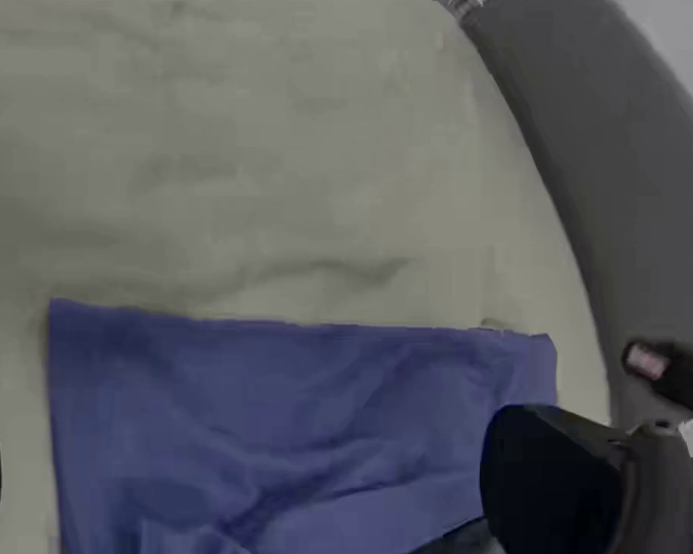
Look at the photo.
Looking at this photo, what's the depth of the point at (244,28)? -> 364 mm
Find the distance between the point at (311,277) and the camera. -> 307 mm
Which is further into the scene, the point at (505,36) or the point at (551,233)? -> the point at (505,36)
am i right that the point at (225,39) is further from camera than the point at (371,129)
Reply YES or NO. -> NO
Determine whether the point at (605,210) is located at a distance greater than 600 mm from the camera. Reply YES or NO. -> YES
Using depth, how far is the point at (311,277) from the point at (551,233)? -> 858 mm
